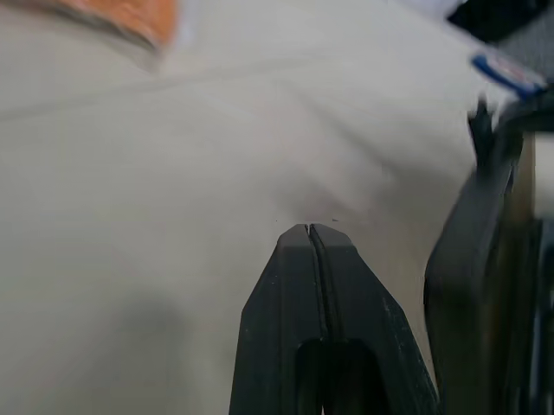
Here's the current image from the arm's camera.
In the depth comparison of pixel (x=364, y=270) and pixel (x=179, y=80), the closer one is pixel (x=364, y=270).
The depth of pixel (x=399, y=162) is 25.0 cm.
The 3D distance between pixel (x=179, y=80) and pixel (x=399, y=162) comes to 16.8 cm.
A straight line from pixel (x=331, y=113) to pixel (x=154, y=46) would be 13.8 cm long.
